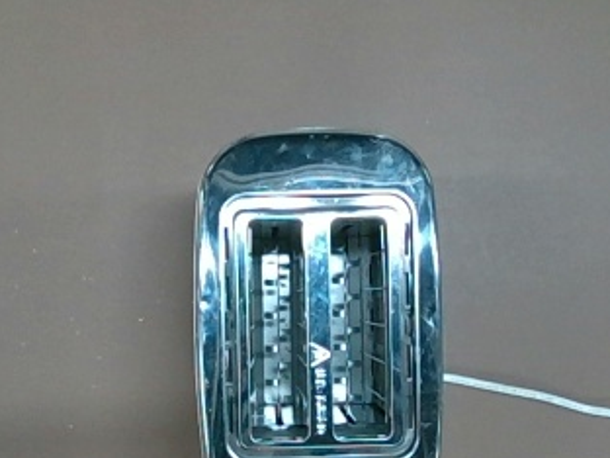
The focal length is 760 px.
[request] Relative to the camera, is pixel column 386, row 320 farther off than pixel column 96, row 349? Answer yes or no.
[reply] no
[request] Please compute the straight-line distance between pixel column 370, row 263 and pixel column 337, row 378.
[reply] around 80 millimeters
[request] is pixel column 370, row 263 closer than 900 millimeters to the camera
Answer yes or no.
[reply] yes
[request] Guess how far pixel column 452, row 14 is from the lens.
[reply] around 684 millimeters
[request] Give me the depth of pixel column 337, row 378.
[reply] around 497 millimeters
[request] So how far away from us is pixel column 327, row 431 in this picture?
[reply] around 470 millimeters
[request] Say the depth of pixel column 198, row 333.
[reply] around 469 millimeters
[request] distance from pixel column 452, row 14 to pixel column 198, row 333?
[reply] around 383 millimeters
